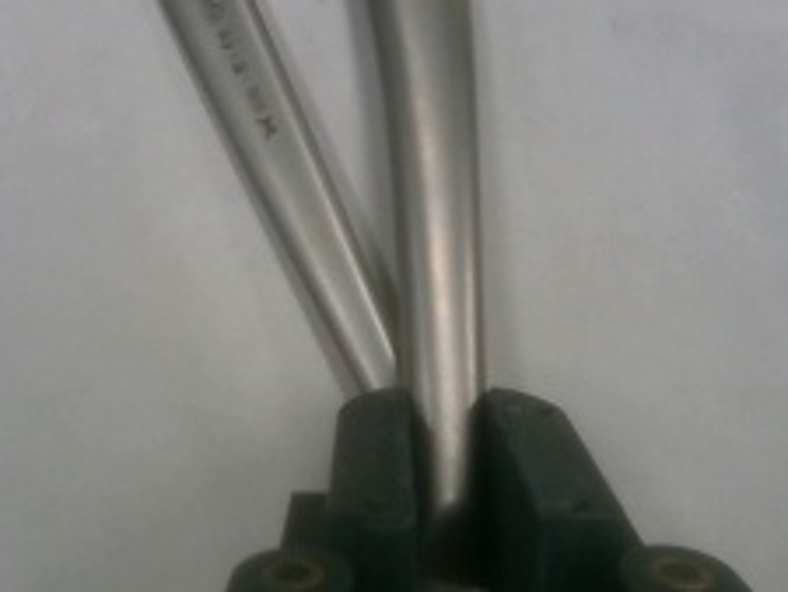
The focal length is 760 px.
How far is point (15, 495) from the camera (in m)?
0.11
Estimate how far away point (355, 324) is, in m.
0.10
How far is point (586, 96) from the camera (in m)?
0.12
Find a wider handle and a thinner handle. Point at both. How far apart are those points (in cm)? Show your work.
Wider handle: at (432, 243), depth ≈ 9.7 cm
Thinner handle: at (281, 166), depth ≈ 11.8 cm
Difference in the image plane ≈ 2.7 cm
Depth difference = 11.8 - 9.7 = 2.1 cm
Straight-line distance = sqrt(difference in the image plane^2 + depth difference^2) = sqrt(2.7^2 + 2.1^2) = 3.4 cm
